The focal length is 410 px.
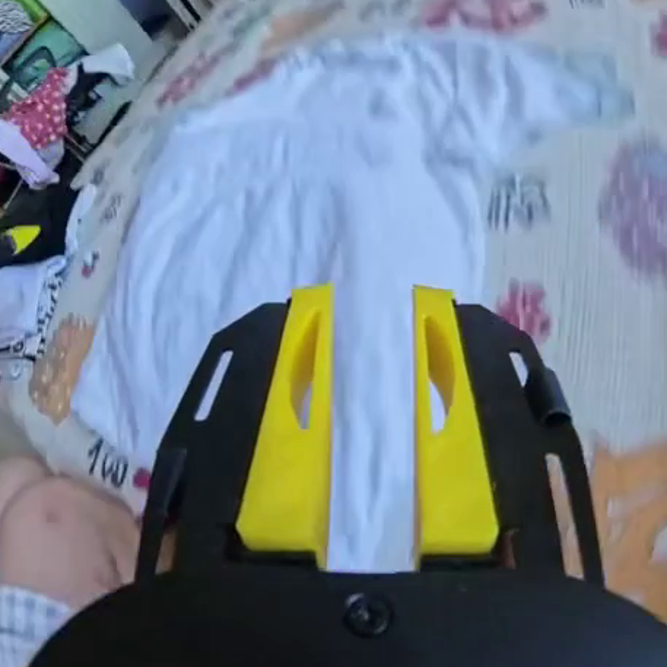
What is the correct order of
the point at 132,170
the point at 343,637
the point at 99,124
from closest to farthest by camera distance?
the point at 343,637 → the point at 132,170 → the point at 99,124

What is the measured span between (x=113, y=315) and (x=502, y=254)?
52.5 cm

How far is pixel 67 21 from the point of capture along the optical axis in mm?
1686

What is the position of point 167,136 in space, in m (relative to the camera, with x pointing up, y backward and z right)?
(0.376, -0.718, -0.334)

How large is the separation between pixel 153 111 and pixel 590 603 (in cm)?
107.6

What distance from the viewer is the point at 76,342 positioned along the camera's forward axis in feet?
1.96

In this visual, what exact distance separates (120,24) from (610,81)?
2852 millimetres

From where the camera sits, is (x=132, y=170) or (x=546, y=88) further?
(x=132, y=170)

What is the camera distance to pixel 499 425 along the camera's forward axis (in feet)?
0.25

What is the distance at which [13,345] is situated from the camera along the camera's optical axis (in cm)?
62.1

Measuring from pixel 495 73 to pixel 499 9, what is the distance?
18.0 centimetres

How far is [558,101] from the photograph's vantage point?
35.5 cm

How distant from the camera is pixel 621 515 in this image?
221 mm

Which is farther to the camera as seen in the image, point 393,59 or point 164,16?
point 164,16

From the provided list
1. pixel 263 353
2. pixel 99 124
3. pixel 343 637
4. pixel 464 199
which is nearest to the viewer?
pixel 343 637

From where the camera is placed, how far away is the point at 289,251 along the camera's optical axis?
43.7 cm

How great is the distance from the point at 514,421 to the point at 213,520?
5.9 centimetres

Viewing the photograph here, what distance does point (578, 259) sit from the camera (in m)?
0.29

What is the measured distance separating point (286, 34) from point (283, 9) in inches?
6.80

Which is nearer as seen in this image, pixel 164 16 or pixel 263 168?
pixel 263 168

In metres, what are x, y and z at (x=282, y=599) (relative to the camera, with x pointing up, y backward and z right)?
(-0.036, -0.050, -0.008)

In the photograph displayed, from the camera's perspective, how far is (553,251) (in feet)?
1.01

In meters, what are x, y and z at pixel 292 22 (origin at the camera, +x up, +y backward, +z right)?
(0.645, -0.713, -0.102)
